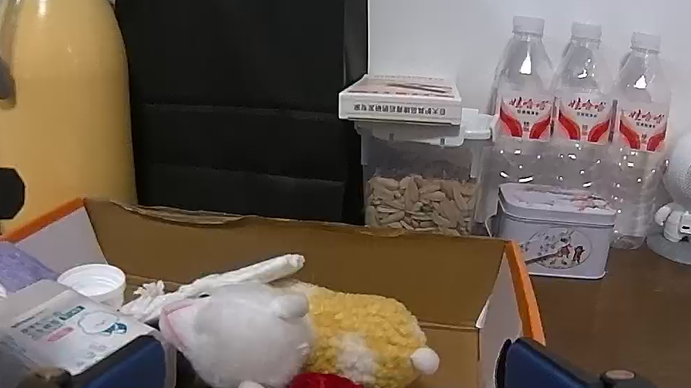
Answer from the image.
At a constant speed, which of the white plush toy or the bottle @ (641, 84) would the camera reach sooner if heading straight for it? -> the white plush toy
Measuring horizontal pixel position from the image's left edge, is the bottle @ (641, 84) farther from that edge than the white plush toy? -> yes
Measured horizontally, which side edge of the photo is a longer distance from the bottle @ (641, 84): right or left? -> left
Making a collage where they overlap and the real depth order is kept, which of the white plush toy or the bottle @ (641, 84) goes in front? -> the white plush toy
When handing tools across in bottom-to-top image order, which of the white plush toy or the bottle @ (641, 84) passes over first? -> the white plush toy
